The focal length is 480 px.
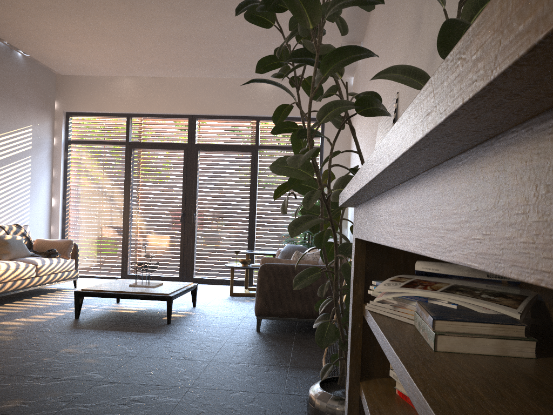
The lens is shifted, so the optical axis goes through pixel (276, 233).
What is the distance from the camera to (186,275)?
831cm

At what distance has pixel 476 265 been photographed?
35cm

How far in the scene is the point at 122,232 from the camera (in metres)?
8.46

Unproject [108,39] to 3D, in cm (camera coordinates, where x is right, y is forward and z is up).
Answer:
(-222, 631, 256)

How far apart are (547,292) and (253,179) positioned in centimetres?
731

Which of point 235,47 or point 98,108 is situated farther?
point 98,108

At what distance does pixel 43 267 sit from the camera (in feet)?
20.5

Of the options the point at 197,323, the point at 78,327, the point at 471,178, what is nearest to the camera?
the point at 471,178

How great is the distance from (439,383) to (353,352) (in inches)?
28.6

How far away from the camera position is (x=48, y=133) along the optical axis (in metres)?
8.19

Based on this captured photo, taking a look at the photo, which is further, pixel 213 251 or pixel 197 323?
pixel 213 251

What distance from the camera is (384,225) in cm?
82

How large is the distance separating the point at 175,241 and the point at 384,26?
17.6 ft

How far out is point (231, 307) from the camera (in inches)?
240

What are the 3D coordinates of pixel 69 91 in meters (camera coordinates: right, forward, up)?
(-3.61, 8.32, 2.48)

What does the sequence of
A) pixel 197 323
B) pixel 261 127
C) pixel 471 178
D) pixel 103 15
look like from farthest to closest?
pixel 261 127
pixel 103 15
pixel 197 323
pixel 471 178

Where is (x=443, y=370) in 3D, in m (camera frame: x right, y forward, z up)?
(0.26, 0.76, -0.22)

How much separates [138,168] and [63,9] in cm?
330

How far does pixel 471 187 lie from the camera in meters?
0.37

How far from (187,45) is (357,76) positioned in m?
2.47

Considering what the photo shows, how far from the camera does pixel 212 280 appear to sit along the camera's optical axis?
8.27 m

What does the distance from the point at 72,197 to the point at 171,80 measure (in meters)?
2.72

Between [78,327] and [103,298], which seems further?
[103,298]
